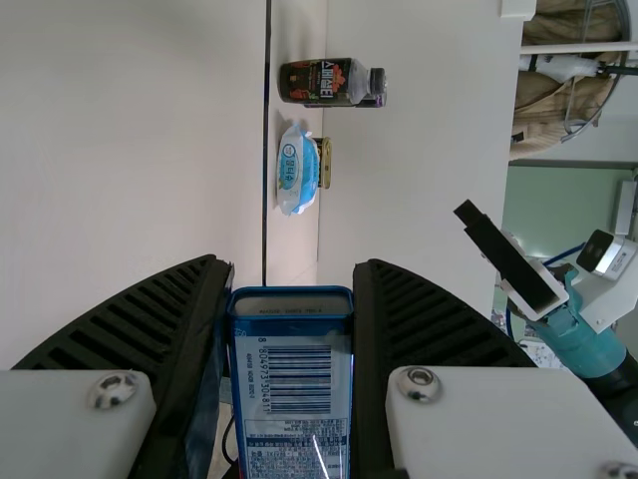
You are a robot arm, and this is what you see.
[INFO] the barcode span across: 0.02 m
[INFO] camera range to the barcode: 0.11 m
